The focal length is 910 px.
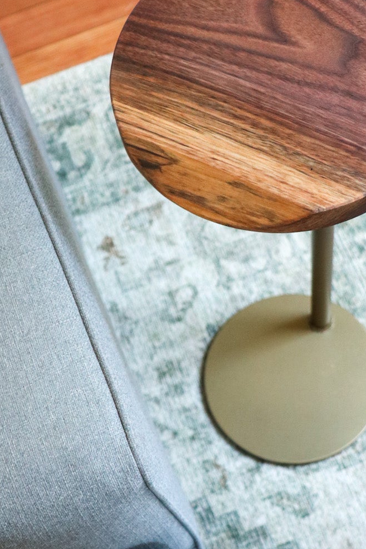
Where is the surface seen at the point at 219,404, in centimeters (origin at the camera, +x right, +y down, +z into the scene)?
(5, 19, 135)

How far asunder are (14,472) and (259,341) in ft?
2.12

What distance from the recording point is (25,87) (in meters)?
1.68

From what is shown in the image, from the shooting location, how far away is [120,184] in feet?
5.09

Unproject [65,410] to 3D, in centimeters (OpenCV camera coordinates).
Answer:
(-10, 12, 79)

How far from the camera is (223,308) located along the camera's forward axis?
4.69ft

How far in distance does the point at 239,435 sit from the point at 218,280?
26 centimetres

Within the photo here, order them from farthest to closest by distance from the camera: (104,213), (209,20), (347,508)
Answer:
(104,213)
(347,508)
(209,20)

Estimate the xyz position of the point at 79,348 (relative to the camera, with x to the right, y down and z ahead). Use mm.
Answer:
(-91, 65, 816)

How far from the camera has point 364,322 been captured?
1382mm

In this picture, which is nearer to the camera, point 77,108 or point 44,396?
point 44,396

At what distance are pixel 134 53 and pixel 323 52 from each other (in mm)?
191

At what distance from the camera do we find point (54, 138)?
5.27 feet

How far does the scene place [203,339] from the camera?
141 centimetres

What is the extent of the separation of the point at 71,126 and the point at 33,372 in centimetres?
88

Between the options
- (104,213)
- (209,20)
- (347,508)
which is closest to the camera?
(209,20)

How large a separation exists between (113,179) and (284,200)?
0.77m

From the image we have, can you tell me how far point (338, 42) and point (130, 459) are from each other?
45 cm

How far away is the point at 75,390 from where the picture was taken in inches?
31.3

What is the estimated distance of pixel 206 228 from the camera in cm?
149

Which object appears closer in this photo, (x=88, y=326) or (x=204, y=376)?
(x=88, y=326)

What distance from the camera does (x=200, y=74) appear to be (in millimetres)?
905

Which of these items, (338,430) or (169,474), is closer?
(169,474)
